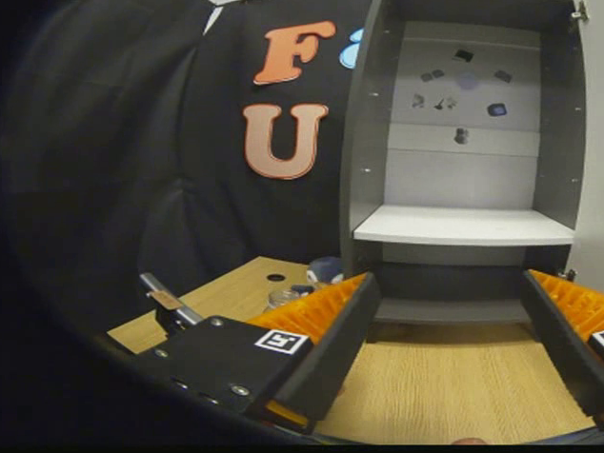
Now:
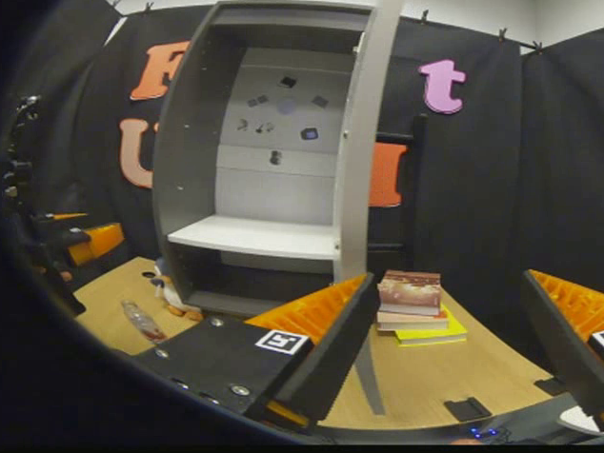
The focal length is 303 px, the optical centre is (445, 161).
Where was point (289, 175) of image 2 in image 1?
[478, 155]
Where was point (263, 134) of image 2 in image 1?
[444, 111]
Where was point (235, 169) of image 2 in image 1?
[412, 151]
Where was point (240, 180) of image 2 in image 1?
[418, 163]
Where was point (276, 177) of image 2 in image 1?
[463, 158]
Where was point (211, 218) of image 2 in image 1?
[385, 208]
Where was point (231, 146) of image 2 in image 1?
[406, 124]
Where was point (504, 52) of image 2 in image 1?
out of view
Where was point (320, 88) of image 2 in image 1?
[500, 61]
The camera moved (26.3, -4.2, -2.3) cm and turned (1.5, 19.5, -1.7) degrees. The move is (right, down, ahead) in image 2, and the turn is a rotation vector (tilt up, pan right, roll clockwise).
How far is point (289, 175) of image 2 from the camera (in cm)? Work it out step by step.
Match in image 1: (478, 155)
Lens distortion: too large to triangulate
Depth by eye ≈ 77.5 cm
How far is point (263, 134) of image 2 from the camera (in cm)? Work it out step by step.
Match in image 1: (444, 111)
Lens distortion: too large to triangulate
Depth by eye ≈ 74.7 cm
